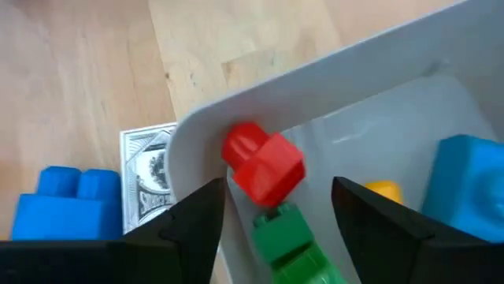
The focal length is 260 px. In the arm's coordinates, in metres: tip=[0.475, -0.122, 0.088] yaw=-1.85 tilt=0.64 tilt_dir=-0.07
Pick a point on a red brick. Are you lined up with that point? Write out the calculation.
Red brick: pixel (264, 166)
Where the gripper would land, going straight down: (278, 188)
Error right in the picture ≈ -0.006 m
Error up in the picture ≈ 0.010 m
Picture right, in the arm's axes = (cos(yaw), sin(yaw)) = (cos(-1.85), sin(-1.85)) = (-0.276, -0.961)
Picture up, in the arm's axes = (-sin(yaw), cos(yaw)) = (0.961, -0.276)
Move = error right × picture right + error up × picture up = -0.006 × (-0.276, -0.961) + 0.010 × (0.961, -0.276) = (0.011, 0.003) m
Target = tip + move = (0.475, -0.122) + (0.011, 0.003) = (0.486, -0.119) m
Length of the move = √(0.011² + 0.003²) = 0.011 m
Lined up (within 0.02 m)? 0.011 < 0.02, so yes
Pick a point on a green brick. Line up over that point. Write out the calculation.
Green brick: pixel (291, 240)
Where the gripper would land, going straight down: (278, 188)
Error right in the picture ≈ 0.005 m
Error up in the picture ≈ -0.026 m
Picture right, in the arm's axes = (cos(yaw), sin(yaw)) = (cos(-1.85), sin(-1.85)) = (-0.276, -0.961)
Picture up, in the arm's axes = (-sin(yaw), cos(yaw)) = (0.961, -0.276)
Move = error right × picture right + error up × picture up = 0.005 × (-0.276, -0.961) + (-0.026) × (0.961, -0.276) = (-0.026, 0.002) m
Target = tip + move = (0.475, -0.122) + (-0.026, 0.002) = (0.449, -0.120) m
Length of the move = √((-0.026)² + 0.002²) = 0.026 m
Already lined up (within 0.02 m)? 0.026 ≥ 0.02, so no
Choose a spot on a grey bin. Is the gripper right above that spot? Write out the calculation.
Grey bin: pixel (370, 72)
Where the gripper would land, going straight down: (278, 188)
Error right in the picture ≈ 0.050 m
Error up in the picture ≈ 0.063 m
Picture right, in the arm's axes = (cos(yaw), sin(yaw)) = (cos(-1.85), sin(-1.85)) = (-0.276, -0.961)
Picture up, in the arm's axes = (-sin(yaw), cos(yaw)) = (0.961, -0.276)
Move = error right × picture right + error up × picture up = 0.050 × (-0.276, -0.961) + 0.063 × (0.961, -0.276) = (0.047, -0.065) m
Target = tip + move = (0.475, -0.122) + (0.047, -0.065) = (0.522, -0.187) m
Length of the move = √(0.047² + (-0.065)²) = 0.080 m
Lined up (within 0.02 m)? 0.080 ≥ 0.02, so no
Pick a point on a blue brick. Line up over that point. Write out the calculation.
Blue brick: pixel (468, 177)
Where the gripper would land, going straight down: (278, 188)
Error right in the picture ≈ 0.097 m
Error up in the picture ≈ 0.007 m
Picture right, in the arm's axes = (cos(yaw), sin(yaw)) = (cos(-1.85), sin(-1.85)) = (-0.276, -0.961)
Picture up, in the arm's axes = (-sin(yaw), cos(yaw)) = (0.961, -0.276)
Move = error right × picture right + error up × picture up = 0.097 × (-0.276, -0.961) + 0.007 × (0.961, -0.276) = (-0.020, -0.095) m
Target = tip + move = (0.475, -0.122) + (-0.020, -0.095) = (0.455, -0.217) m
Length of the move = √((-0.020)² + (-0.095)²) = 0.097 m
Already lined up (within 0.02 m)? 0.097 ≥ 0.02, so no
